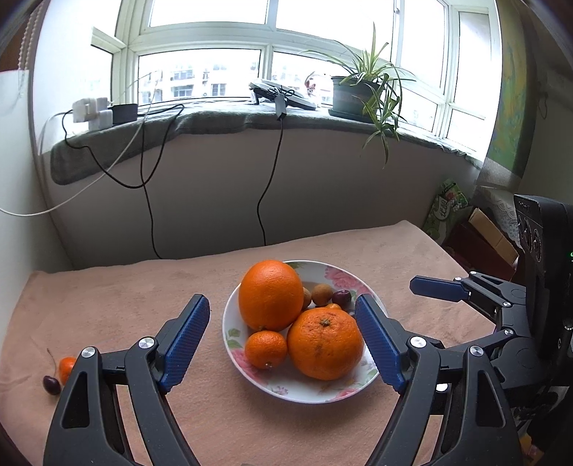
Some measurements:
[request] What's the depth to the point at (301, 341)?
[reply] 17.2 centimeters.
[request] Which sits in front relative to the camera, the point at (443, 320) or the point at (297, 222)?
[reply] The point at (443, 320).
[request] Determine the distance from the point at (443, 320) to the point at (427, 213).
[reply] 64.9 centimeters.
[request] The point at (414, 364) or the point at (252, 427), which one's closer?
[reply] The point at (414, 364).
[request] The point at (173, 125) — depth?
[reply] 31.8 centimeters.
